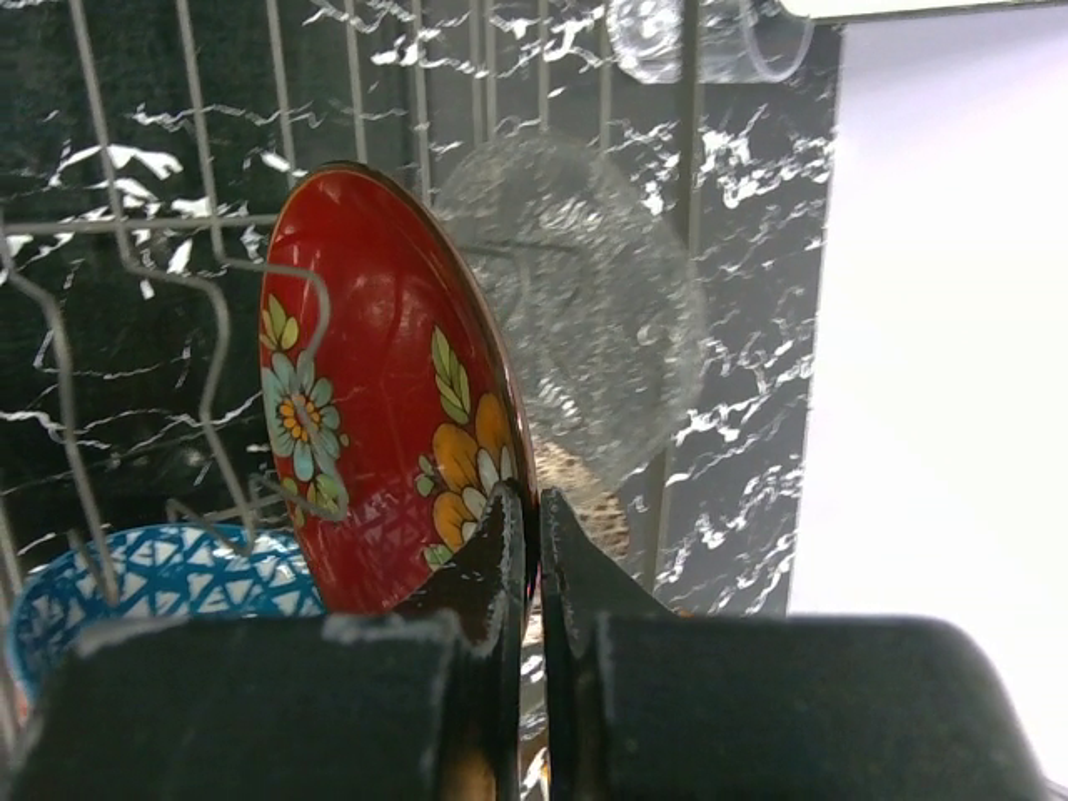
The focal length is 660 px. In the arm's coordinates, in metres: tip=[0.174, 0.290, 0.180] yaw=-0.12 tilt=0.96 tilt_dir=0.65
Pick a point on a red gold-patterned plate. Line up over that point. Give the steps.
Red gold-patterned plate: at (409, 429)
Spot straight below the gripper: (429, 454)
Error right in the image ≈ 0.000 m
Error up in the image ≈ 0.005 m
Image right, in the arm's axes = (cos(yaw), sin(yaw)) = (cos(-0.12), sin(-0.12)) = (0.993, -0.120)
Image up, in the arm's axes = (-sin(yaw), cos(yaw)) = (0.120, 0.993)
Move = error right · image right + error up · image up = 0.000 · (0.993, -0.120) + 0.005 · (0.120, 0.993) = (0.001, 0.005) m
Goal = tip + move = (0.174, 0.290) + (0.001, 0.005) = (0.175, 0.295) m
Length of the move = √(0.001² + 0.005²) = 0.005 m
Lined up already (within 0.02 m)? 0.005 < 0.02, so yes
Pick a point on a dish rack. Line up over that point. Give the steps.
Dish rack: at (251, 508)
Spot straight below the gripper: (429, 454)
Error right in the image ≈ 0.001 m
Error up in the image ≈ -0.056 m
Image right, in the arm's axes = (cos(yaw), sin(yaw)) = (cos(-0.12), sin(-0.12)) = (0.993, -0.120)
Image up, in the arm's axes = (-sin(yaw), cos(yaw)) = (0.120, 0.993)
Move = error right · image right + error up · image up = 0.001 · (0.993, -0.120) + (-0.056) · (0.120, 0.993) = (-0.006, -0.056) m
Goal = tip + move = (0.174, 0.290) + (-0.006, -0.056) = (0.168, 0.234) m
Length of the move = √((-0.006)² + (-0.056)²) = 0.056 m
Lined up already (within 0.02 m)? 0.056 ≥ 0.02, so no
